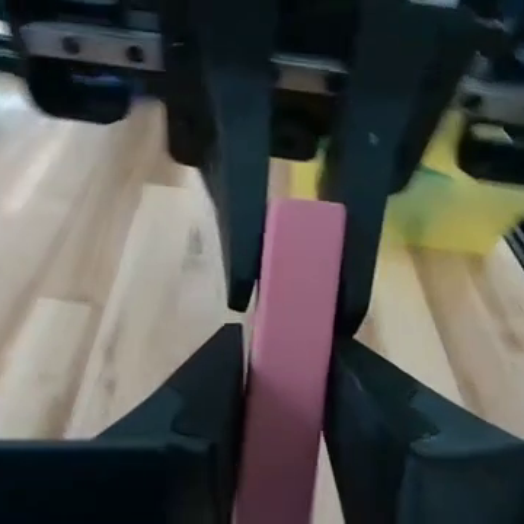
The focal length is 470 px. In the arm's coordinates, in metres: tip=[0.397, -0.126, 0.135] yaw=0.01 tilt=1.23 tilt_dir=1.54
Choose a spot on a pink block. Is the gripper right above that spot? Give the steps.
Pink block: at (302, 253)
Going straight down, the gripper lands at: (282, 348)
Gap right in the image ≈ -0.002 m
Gap up in the image ≈ -0.004 m
Image right, in the arm's axes = (cos(yaw), sin(yaw)) = (cos(0.01), sin(0.01)) = (1.000, 0.010)
Image up, in the arm's axes = (-sin(yaw), cos(yaw)) = (-0.010, 1.000)
Move = gap right × image right + gap up × image up = -0.002 × (1.000, 0.010) + (-0.004) × (-0.010, 1.000) = (-0.002, -0.004) m
New position = tip + move = (0.397, -0.126) + (-0.002, -0.004) = (0.395, -0.130) m
Distance to move = √((-0.002)² + (-0.004)²) = 0.004 m
Lined up (within 0.02 m)? 0.004 < 0.02, so yes
